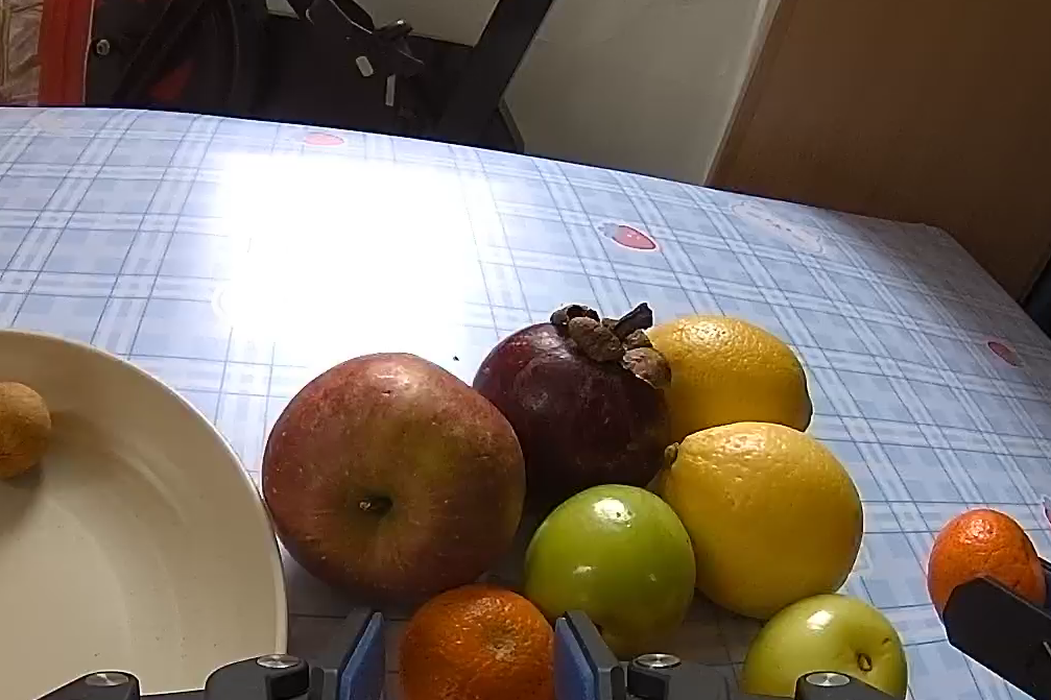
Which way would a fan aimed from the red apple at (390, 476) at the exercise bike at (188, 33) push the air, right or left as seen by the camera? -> left
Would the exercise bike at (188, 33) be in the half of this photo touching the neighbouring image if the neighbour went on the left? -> yes
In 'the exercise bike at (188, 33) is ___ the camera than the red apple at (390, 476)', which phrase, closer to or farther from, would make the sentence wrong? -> closer to
